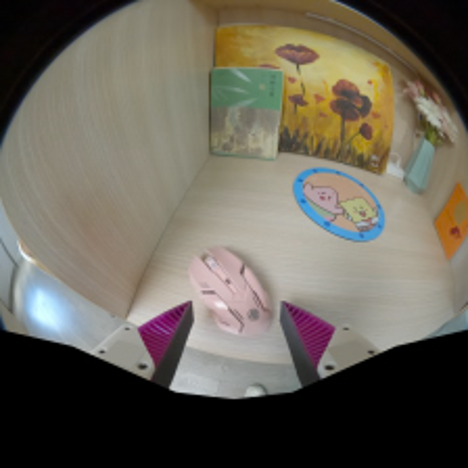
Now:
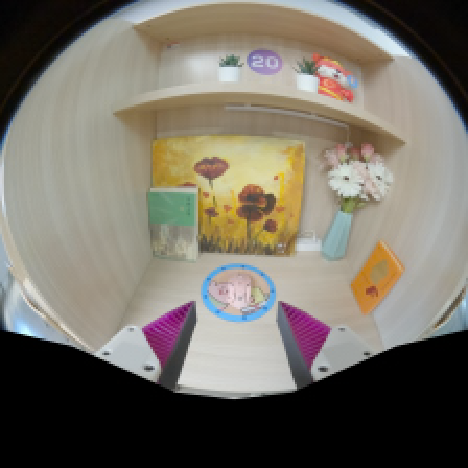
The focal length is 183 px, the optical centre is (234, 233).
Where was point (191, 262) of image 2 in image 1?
[268, 160]
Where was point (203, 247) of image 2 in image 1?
[284, 144]
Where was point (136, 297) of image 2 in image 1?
[187, 204]
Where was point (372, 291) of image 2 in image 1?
[455, 232]
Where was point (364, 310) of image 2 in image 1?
[447, 251]
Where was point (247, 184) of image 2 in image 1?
[341, 79]
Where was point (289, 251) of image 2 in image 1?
[381, 168]
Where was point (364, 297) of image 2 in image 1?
[448, 238]
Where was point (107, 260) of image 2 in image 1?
[147, 124]
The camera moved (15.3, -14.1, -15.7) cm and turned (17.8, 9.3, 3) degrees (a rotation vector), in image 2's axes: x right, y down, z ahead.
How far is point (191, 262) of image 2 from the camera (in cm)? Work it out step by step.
Match in image 1: (268, 160)
Lens distortion: too large to triangulate
Depth ≈ 61.4 cm
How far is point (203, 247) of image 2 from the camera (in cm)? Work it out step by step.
Match in image 1: (284, 144)
Lens distortion: too large to triangulate
Depth ≈ 64.4 cm
